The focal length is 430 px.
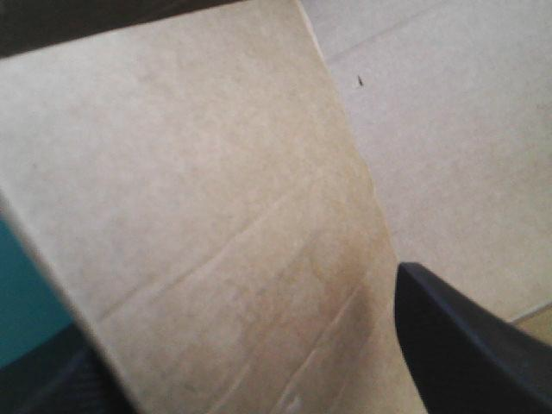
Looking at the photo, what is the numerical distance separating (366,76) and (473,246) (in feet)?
0.291

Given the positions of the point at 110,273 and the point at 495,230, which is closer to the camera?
the point at 110,273

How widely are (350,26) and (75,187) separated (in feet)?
0.457

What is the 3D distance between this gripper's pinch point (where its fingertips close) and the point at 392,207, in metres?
0.087

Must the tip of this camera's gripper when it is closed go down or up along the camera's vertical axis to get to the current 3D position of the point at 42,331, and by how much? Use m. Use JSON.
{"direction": "down", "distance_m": 0.034}

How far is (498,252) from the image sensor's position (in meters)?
0.191

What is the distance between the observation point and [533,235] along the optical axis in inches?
7.48

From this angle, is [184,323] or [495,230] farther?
[495,230]

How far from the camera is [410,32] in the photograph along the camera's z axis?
0.176 meters

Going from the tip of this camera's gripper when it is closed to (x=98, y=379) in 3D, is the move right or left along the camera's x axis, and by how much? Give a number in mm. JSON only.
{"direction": "left", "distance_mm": 34}

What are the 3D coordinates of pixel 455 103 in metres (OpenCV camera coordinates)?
(0.077, -0.035, 0.181)

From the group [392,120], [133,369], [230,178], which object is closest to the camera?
[133,369]

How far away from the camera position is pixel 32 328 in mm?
194

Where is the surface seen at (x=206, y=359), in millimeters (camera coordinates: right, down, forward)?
(-13, 34, 85)

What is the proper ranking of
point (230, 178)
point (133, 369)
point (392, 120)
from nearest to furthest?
point (133, 369) → point (230, 178) → point (392, 120)

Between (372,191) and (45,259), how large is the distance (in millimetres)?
140

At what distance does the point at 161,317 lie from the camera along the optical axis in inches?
3.09

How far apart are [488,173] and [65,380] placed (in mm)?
175

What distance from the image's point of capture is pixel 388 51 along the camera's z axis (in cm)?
17.7

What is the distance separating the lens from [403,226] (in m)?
0.189

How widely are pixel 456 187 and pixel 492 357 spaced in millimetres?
125

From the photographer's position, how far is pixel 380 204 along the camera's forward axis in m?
0.186

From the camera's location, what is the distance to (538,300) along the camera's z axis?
195 millimetres

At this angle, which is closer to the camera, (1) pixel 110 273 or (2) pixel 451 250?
(1) pixel 110 273

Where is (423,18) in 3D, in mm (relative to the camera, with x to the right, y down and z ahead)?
(61, -68, 175)

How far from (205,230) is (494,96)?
0.482 ft

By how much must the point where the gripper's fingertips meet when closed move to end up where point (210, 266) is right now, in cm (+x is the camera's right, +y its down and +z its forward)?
(-1.5, -1.4, -2.9)
